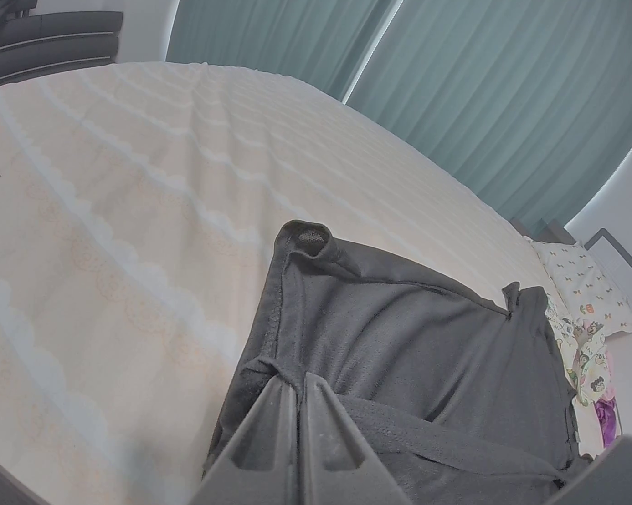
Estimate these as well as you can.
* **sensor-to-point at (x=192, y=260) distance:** 15 centimetres
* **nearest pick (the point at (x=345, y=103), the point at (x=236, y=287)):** the point at (x=236, y=287)
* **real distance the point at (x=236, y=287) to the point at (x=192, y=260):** 4 centimetres
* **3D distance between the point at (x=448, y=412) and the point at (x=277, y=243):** 19 centimetres
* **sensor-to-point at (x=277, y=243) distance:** 18 centimetres
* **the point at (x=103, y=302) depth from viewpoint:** 10 centimetres
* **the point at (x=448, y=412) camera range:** 15 centimetres
